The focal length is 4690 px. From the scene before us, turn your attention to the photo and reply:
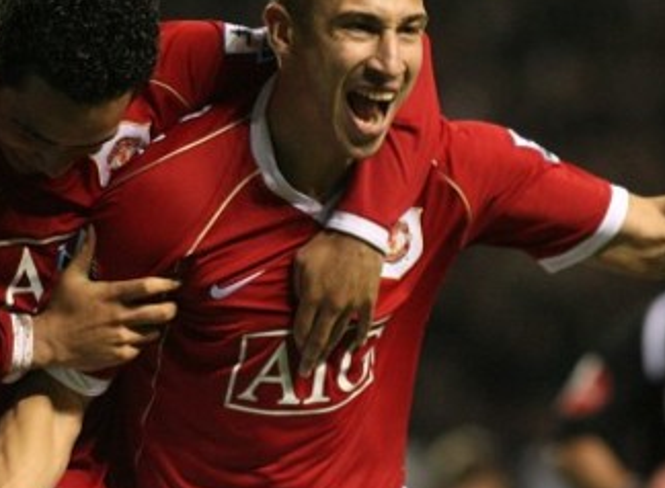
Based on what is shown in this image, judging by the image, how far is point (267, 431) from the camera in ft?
29.1

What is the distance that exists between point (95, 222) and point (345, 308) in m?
0.49

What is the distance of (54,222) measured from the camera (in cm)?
870

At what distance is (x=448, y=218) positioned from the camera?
907 centimetres

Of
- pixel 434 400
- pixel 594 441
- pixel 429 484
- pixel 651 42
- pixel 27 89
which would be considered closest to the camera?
pixel 27 89

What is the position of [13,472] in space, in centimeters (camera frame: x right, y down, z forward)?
(-59, 42, 868)

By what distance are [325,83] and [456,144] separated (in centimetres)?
65

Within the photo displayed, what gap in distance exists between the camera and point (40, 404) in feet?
29.0

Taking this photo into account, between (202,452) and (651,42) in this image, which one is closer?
(202,452)

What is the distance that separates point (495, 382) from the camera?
2506cm

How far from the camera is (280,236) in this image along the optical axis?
8797 mm

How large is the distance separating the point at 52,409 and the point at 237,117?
0.65 m

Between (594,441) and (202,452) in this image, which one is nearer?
(202,452)

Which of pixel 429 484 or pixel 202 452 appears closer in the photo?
pixel 202 452

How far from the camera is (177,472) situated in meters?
9.03

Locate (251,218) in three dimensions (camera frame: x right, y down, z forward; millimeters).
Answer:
(-151, -48, 8759)

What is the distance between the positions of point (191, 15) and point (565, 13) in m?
3.48

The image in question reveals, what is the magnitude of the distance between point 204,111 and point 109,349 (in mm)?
562

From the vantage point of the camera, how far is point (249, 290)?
8743mm

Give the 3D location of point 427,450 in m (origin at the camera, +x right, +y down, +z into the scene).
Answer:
(0.48, 1.03, 23.51)

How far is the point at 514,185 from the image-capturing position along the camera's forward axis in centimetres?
919

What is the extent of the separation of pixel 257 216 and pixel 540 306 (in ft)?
55.2

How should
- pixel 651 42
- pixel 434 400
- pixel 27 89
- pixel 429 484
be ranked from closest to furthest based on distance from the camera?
pixel 27 89
pixel 429 484
pixel 434 400
pixel 651 42
